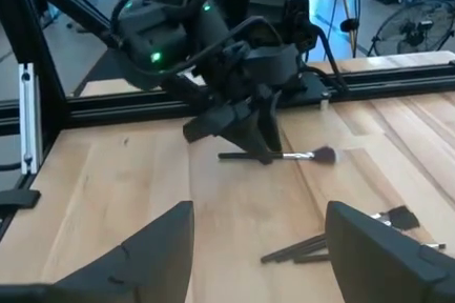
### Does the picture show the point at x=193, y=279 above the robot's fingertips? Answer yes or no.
No.

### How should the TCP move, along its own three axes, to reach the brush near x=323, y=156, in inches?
The gripper should go 4.2 in right, 3.8 in down and 12.3 in forward.

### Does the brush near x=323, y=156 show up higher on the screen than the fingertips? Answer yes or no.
Yes.

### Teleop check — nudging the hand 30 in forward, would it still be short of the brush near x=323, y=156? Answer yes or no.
no

